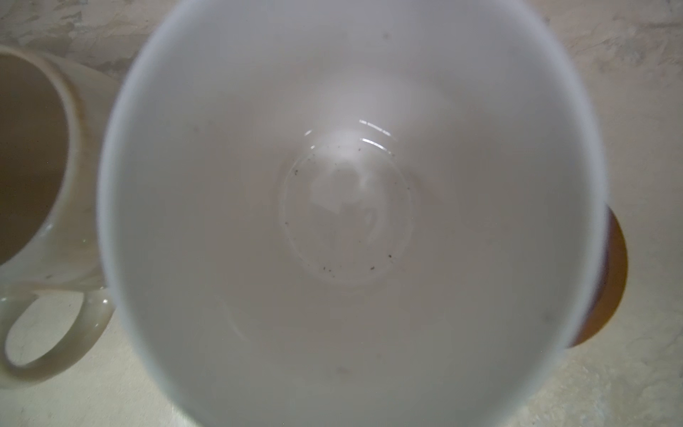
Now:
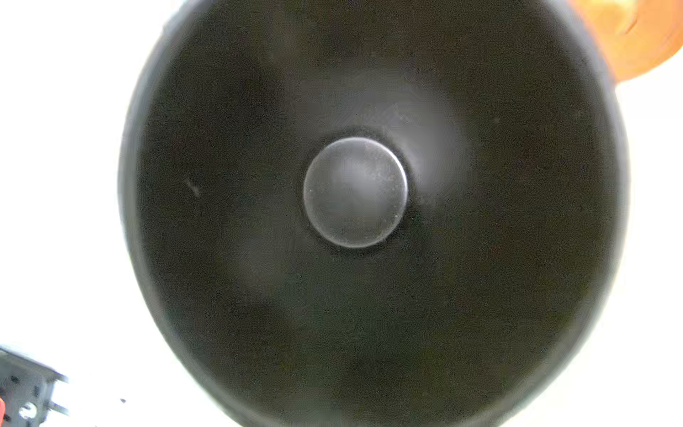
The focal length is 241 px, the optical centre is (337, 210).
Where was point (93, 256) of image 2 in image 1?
out of view
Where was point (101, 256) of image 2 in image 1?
out of view
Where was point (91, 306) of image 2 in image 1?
out of view
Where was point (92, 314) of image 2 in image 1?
out of view
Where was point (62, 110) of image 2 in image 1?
out of view
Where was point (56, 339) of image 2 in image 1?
out of view
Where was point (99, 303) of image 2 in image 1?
out of view
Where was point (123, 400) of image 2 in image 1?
out of view
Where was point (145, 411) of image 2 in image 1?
out of view
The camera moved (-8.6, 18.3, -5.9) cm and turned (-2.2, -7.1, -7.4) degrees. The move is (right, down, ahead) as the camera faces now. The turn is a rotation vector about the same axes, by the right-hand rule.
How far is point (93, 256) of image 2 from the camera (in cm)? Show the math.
In image 1: out of view, so can't triangulate
Depth ≈ 27.5 cm
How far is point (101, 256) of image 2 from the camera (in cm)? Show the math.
In image 1: out of view, so can't triangulate
Depth ≈ 27.3 cm
